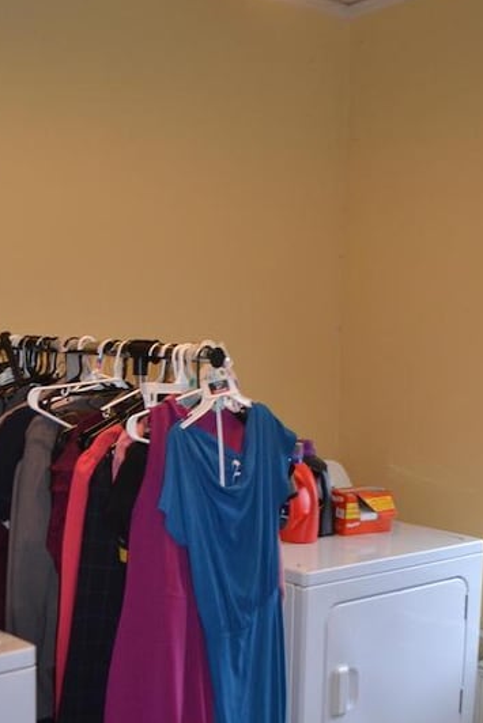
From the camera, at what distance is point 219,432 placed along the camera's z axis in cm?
207

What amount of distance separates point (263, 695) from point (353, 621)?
0.57 m

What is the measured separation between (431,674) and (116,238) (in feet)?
5.45

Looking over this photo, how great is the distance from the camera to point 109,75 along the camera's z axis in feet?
10.5

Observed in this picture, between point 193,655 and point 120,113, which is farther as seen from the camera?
point 120,113

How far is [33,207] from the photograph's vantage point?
3.04 metres

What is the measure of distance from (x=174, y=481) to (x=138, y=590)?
0.77 ft

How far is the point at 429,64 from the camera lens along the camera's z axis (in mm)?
3461

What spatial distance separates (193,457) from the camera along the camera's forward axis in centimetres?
200

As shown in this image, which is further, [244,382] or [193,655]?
[244,382]

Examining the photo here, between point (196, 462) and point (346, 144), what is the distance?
2.10 meters

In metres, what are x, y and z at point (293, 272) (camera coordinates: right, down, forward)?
(0.19, -0.32, 3.65)

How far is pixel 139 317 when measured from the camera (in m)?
3.26

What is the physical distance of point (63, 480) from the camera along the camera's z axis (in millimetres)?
2135

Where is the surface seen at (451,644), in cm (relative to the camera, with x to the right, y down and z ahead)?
(63, 85, 292)

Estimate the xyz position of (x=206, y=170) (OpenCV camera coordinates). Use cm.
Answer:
(-12, -63, 342)

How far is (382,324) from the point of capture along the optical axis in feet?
11.9

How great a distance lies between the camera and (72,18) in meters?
3.11

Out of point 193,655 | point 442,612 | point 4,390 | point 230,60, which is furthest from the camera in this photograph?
point 230,60

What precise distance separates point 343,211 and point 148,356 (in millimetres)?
1738

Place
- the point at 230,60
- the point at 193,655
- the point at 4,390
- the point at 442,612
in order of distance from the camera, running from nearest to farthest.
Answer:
the point at 193,655
the point at 4,390
the point at 442,612
the point at 230,60

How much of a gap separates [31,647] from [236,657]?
0.43 metres

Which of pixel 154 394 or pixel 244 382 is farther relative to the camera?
pixel 244 382
